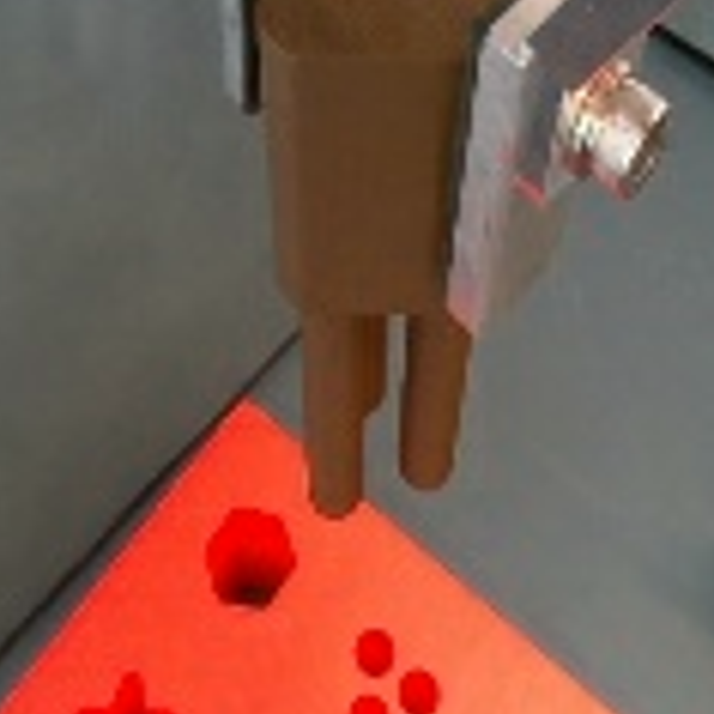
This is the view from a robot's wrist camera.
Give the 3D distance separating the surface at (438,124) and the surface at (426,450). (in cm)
Around 7.1 cm.
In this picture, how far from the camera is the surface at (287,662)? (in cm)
Around 35.5 cm.
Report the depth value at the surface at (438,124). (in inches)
Around 4.8 in.
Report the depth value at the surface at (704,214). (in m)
Around 0.545 m.
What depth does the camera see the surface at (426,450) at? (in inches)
Around 7.2 in.
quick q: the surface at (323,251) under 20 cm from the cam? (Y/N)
Y.
